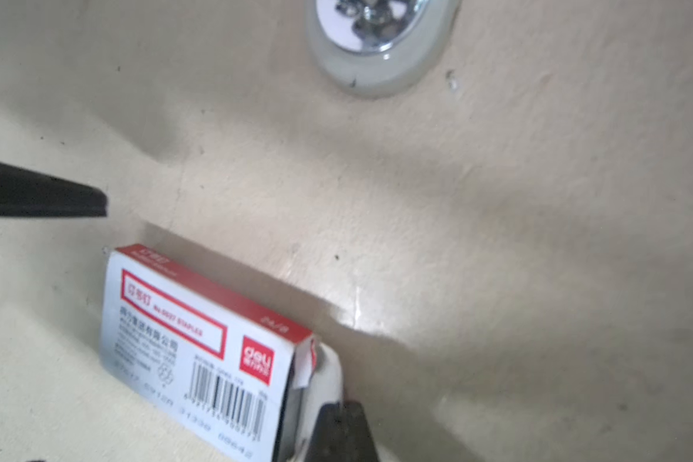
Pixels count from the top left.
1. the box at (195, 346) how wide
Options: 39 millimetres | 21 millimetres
39 millimetres
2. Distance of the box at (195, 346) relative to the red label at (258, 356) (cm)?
2.1 centimetres.
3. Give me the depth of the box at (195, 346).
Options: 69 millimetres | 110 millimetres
110 millimetres
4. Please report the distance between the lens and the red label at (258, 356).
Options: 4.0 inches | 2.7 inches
4.0 inches
